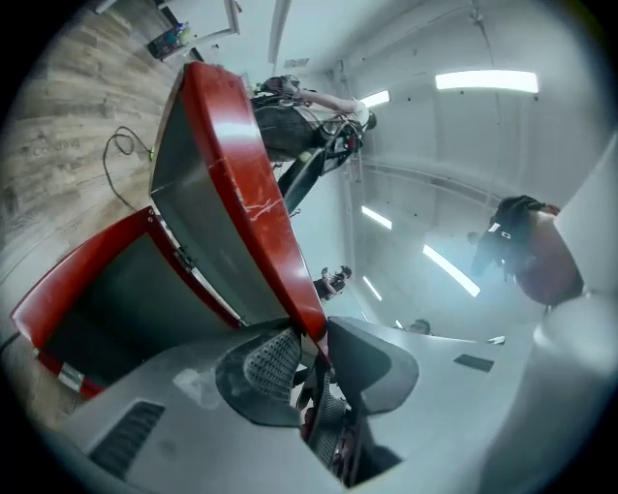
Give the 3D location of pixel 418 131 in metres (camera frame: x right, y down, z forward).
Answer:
(2.018, -2.150, 1.882)

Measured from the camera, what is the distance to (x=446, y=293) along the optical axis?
2730 mm

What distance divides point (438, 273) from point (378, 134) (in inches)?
147.24

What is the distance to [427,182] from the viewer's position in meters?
2.256

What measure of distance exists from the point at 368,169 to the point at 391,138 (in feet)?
4.173

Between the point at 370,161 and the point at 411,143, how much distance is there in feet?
4.741

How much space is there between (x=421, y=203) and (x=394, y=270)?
8.801 feet

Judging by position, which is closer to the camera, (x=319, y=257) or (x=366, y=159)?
(x=366, y=159)

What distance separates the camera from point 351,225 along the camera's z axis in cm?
485.1

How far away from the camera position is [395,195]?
346.7 cm

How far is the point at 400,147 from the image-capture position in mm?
2473

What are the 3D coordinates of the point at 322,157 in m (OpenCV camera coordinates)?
(0.072, -0.507, 0.752)

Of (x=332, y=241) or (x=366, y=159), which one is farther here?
(x=332, y=241)

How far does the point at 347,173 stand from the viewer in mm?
3989

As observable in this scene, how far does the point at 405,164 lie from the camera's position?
8.376ft

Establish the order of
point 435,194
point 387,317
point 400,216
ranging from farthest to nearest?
point 387,317, point 400,216, point 435,194

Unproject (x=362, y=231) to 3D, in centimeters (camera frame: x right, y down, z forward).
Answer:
(193.1, -54.1, 507.6)

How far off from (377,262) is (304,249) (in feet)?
9.939

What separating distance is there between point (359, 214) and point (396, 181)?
1657mm

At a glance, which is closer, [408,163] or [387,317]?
[408,163]

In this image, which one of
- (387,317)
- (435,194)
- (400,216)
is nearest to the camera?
(435,194)

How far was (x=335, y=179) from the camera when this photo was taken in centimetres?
437.2

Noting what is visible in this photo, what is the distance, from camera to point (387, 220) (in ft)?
10.156
